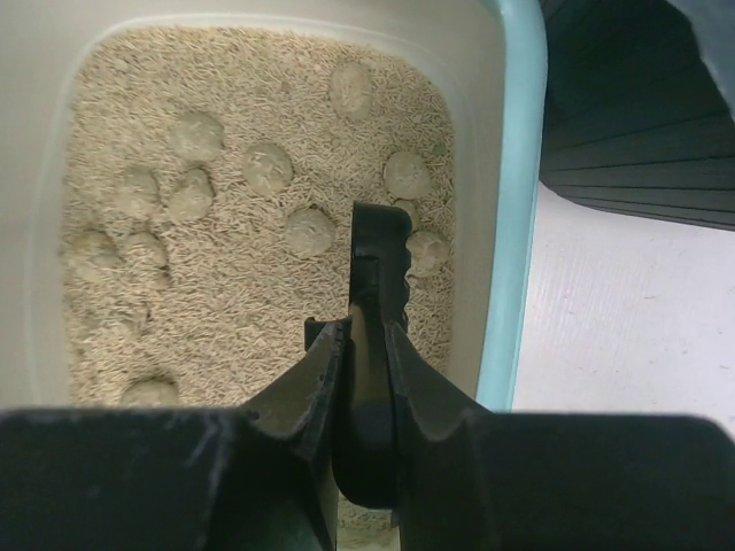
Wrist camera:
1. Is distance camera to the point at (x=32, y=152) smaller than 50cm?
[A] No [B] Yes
[B]
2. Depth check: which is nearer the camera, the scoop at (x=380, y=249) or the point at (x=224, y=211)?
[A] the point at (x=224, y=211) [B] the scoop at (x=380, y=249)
[B]
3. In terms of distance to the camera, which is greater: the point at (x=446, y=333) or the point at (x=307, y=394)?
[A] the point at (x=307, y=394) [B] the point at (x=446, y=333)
[B]
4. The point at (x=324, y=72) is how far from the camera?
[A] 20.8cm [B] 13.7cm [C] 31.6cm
[C]
